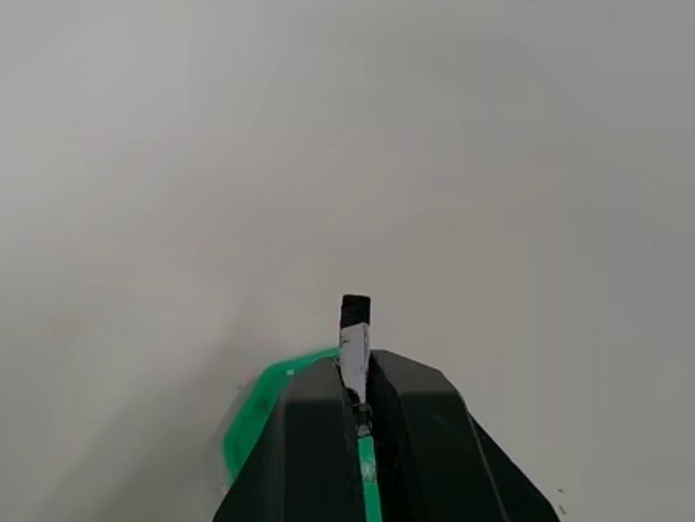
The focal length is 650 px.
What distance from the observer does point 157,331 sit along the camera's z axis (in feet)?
0.467

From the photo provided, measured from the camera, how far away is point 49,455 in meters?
0.124

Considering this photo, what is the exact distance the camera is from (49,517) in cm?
11.6

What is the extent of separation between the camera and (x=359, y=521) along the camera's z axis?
60 mm

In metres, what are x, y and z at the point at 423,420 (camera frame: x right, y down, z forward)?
(0.009, 0.018, 0.073)

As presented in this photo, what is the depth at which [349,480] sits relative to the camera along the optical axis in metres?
0.064

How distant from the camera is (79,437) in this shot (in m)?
0.126

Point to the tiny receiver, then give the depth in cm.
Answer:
(354, 318), 10.3 cm

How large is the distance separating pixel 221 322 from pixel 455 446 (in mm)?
85

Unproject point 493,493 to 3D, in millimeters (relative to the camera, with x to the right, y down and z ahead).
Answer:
(15, 24, 65)

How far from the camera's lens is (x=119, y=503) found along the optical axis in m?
0.118

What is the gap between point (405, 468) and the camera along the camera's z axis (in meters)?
0.070
